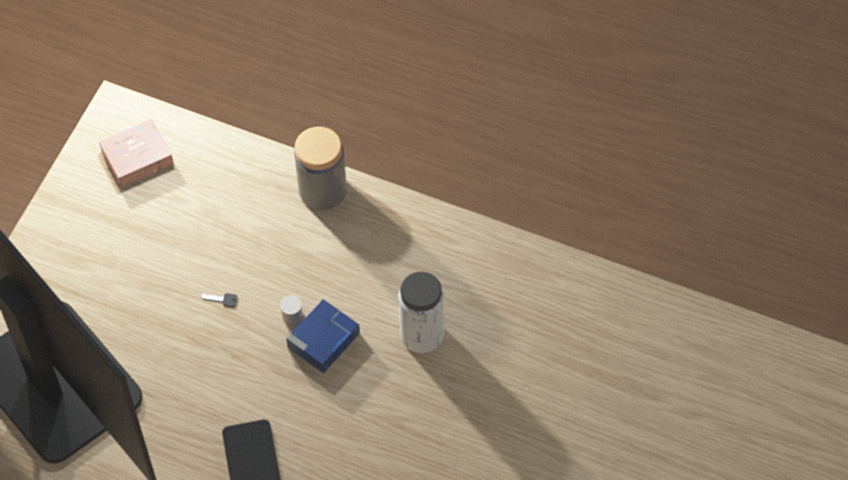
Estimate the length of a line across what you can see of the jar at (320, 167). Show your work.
Physical size: about 7.0 cm
Edge pixels: (296, 170), (344, 166)
Size in the image = sqrt((344 - 296)^2 + (170 - 166)^2) = 48 px
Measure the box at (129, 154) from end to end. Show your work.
Physical size: about 8.9 cm
Edge pixels: (109, 164), (163, 140)
Size in the image = sqrt((163 - 109)^2 + (164 - 140)^2) = 59 px
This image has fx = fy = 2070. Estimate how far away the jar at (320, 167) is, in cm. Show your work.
Distance from the camera = focal length * physical size / size in the image = 2070 * 7.0 / 48 = 301.9 cm
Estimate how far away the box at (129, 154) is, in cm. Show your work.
Distance from the camera = focal length * physical size / size in the image = 2070 * 8.9 / 59 = 312.3 cm
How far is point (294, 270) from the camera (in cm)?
304.7
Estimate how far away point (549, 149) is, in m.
4.052
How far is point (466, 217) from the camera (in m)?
3.090
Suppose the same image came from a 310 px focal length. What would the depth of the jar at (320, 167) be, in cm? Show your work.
Distance from the camera = focal length * physical size / size in the image = 310 * 7.0 / 48 = 45.2 cm
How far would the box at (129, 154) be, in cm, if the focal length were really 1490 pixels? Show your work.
Distance from the camera = focal length * physical size / size in the image = 1490 * 8.9 / 59 = 224.8 cm
